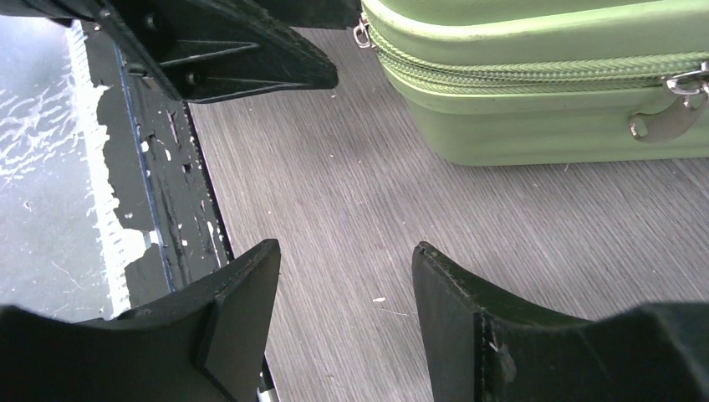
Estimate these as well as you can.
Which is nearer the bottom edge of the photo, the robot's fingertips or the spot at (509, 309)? the spot at (509, 309)
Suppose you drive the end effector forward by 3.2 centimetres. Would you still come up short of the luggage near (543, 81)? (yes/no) no
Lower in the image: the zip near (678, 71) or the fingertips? the fingertips
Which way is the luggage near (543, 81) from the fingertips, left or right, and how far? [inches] right by 2.4 inches
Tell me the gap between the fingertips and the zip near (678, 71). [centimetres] 11.7 centimetres
